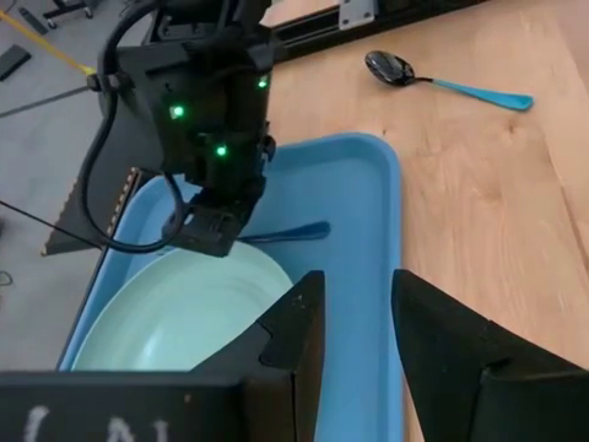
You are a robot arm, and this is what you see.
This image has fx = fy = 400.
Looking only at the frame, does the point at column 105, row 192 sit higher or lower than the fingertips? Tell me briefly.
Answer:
The point at column 105, row 192 is higher in the frame.
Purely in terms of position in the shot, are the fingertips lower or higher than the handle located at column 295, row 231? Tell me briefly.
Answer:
The fingertips are lower in the shot.
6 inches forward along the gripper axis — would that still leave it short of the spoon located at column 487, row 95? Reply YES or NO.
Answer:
YES.
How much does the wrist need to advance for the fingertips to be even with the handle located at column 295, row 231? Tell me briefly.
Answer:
That'd be 12 inches.
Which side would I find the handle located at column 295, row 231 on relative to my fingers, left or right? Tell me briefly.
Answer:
It's left for the handle located at column 295, row 231.
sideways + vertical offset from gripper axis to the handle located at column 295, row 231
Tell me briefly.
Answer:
Go 2 inches to the left and 4 inches down.
